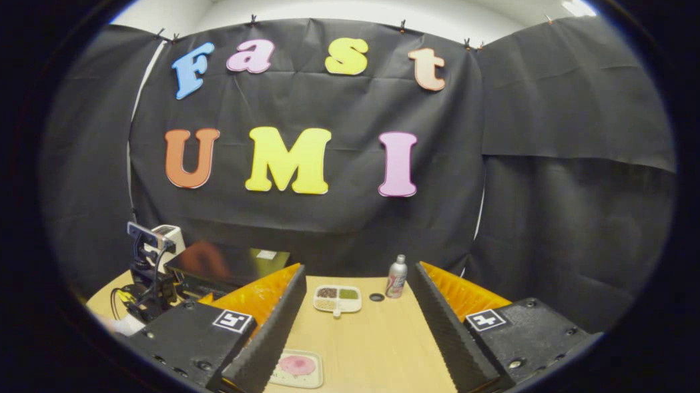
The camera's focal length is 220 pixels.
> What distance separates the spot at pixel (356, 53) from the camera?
76.4 cm
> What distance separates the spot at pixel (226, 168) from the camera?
73.8 cm
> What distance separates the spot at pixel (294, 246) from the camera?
83.4 cm
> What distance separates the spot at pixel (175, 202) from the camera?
68.2 cm
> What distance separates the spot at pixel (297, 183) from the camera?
81.4 cm
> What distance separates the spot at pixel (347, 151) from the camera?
81.7 cm
